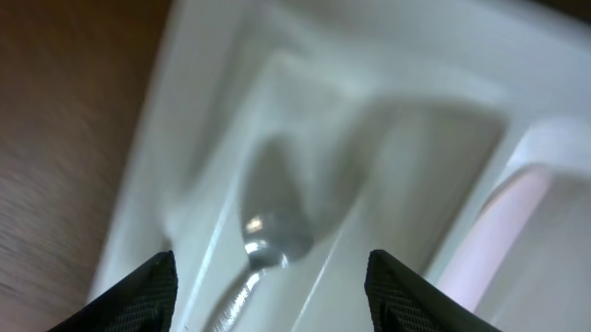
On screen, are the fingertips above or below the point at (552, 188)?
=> In the camera image, the fingertips are below the point at (552, 188).
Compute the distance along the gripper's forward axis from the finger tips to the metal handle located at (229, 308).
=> The metal handle located at (229, 308) is 3.9 centimetres ahead.
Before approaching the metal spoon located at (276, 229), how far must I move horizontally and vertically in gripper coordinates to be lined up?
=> The sideways and vertical offset from the gripper's axis to the metal spoon located at (276, 229) is 0.2 centimetres right and 2.3 centimetres down.
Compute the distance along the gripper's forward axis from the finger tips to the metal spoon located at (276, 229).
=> The metal spoon located at (276, 229) is 4.7 centimetres ahead.
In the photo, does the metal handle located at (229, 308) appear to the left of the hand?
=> Yes
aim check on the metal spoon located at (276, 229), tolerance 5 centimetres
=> Yes
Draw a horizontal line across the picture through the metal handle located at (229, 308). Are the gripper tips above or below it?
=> In the picture, the gripper tips are above the metal handle located at (229, 308).
